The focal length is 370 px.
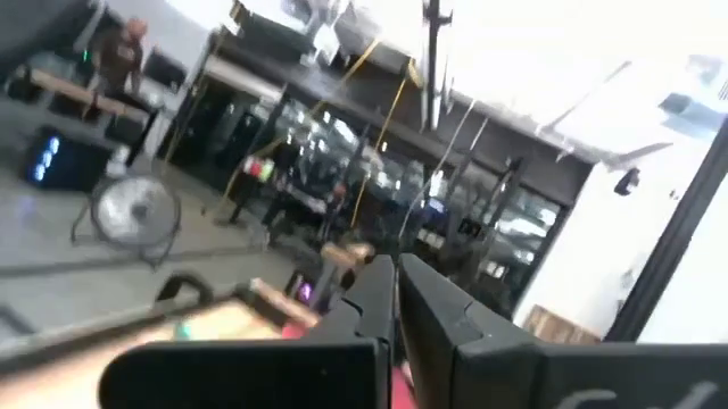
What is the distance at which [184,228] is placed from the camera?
3692 millimetres

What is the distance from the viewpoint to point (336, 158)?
491.7 centimetres

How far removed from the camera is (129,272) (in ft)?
8.002

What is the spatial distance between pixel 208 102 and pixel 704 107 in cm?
523.6

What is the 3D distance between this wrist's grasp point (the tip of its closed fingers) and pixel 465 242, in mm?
604

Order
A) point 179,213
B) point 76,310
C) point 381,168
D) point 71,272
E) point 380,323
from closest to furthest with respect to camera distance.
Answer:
point 380,323 < point 76,310 < point 71,272 < point 179,213 < point 381,168

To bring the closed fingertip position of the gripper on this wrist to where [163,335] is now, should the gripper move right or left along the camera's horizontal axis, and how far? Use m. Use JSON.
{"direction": "left", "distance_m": 0.330}

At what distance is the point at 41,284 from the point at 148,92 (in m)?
2.575

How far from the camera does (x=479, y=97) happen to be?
15.118ft

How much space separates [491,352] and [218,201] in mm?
5298

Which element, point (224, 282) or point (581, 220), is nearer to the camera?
point (224, 282)

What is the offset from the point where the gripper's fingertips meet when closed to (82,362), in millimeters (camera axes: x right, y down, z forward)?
(-357, 170, 336)

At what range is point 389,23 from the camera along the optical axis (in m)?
4.093

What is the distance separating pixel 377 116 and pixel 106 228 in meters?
3.387

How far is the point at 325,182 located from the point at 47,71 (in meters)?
2.913

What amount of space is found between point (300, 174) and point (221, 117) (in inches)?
54.96

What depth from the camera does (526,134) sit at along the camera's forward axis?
4777mm

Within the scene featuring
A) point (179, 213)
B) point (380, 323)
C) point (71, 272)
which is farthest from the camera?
point (179, 213)

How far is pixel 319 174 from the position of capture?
4890 mm

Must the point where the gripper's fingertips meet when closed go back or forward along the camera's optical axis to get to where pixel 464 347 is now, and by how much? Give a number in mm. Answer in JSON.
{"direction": "back", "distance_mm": 51}

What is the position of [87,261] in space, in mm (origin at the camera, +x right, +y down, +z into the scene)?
(-1752, 338, 2287)

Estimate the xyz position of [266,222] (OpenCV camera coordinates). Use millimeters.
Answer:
(-1298, 182, 4805)

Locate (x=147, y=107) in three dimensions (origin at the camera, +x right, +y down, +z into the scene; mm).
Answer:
(-2289, -1055, 3818)

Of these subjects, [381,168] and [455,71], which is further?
[381,168]

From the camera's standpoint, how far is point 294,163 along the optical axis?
4925 millimetres

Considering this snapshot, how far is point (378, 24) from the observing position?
13.772 feet

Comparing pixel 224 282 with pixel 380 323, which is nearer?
pixel 380 323
